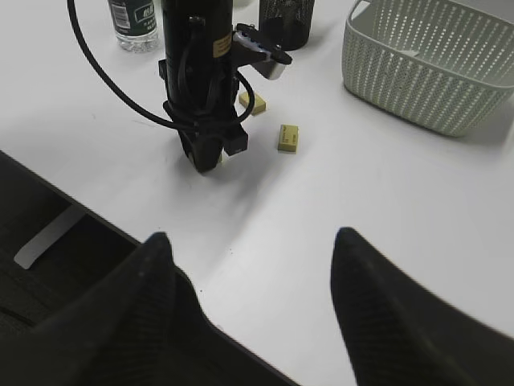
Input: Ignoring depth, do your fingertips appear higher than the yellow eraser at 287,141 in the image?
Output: No.
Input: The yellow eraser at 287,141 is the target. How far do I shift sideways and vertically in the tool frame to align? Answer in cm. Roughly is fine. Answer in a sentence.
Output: Move 4 cm to the right and 7 cm down.
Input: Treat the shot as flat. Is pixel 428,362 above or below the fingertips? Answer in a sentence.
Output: Pixel 428,362 appears below the fingertips in the shot.
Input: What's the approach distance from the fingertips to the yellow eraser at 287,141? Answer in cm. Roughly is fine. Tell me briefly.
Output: 32 cm along the approach axis.
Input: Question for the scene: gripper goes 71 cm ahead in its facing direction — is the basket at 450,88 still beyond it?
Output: No
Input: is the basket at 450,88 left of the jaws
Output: No
